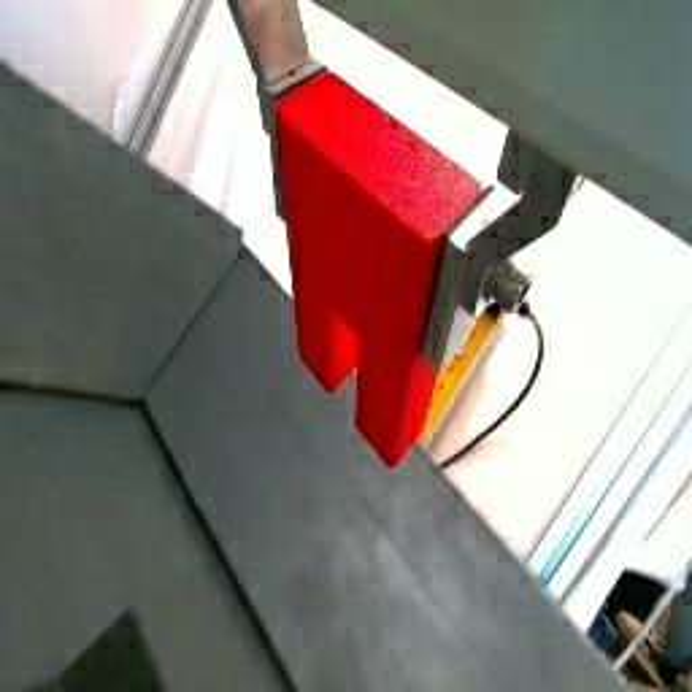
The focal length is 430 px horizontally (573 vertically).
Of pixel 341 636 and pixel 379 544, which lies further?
pixel 379 544

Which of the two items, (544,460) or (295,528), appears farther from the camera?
(544,460)

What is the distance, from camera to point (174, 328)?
49.3 cm

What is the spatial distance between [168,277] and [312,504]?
0.260 metres

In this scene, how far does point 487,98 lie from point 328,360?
0.363 ft

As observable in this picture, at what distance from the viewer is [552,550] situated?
42.2 cm

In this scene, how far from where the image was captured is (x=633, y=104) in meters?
0.055

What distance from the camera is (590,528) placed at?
0.407 m

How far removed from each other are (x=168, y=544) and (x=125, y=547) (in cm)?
3.8

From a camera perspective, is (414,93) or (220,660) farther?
(414,93)

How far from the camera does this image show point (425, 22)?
0.236ft

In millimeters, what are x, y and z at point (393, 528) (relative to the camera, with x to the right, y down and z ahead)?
(51, 125, 392)

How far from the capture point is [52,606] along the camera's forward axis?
255 mm

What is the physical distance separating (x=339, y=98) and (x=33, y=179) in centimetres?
37.4

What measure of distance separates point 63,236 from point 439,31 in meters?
0.424

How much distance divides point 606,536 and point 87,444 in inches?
19.10

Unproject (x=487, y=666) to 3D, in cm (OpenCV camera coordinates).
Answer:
(12.0, 19.0, 33.5)

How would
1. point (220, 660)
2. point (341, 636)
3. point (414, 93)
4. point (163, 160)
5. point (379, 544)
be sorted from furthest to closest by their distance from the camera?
1. point (163, 160)
2. point (414, 93)
3. point (379, 544)
4. point (341, 636)
5. point (220, 660)

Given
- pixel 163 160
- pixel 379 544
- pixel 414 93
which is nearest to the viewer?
pixel 379 544

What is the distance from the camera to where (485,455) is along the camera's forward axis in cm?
50.3

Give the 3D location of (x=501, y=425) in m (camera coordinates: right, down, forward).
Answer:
(0.194, 0.068, 0.500)

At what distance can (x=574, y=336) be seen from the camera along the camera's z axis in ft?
1.577

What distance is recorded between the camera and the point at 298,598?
1.159 feet
